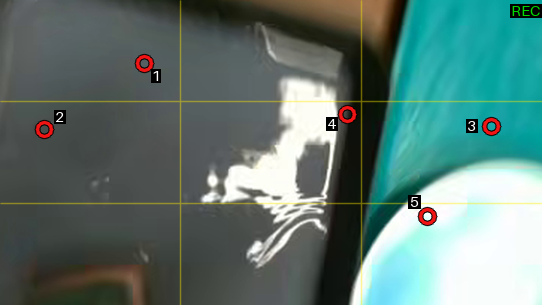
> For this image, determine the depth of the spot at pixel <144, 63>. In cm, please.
Approx. 25 centimeters
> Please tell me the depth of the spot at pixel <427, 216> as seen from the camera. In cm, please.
Approx. 27 centimeters
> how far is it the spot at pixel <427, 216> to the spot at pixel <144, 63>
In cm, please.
Approx. 17 centimeters
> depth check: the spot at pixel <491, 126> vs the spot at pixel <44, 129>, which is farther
The spot at pixel <491, 126>
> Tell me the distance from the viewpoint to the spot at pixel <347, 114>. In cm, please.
Approx. 27 centimeters
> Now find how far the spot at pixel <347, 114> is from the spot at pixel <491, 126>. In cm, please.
Approx. 10 centimeters
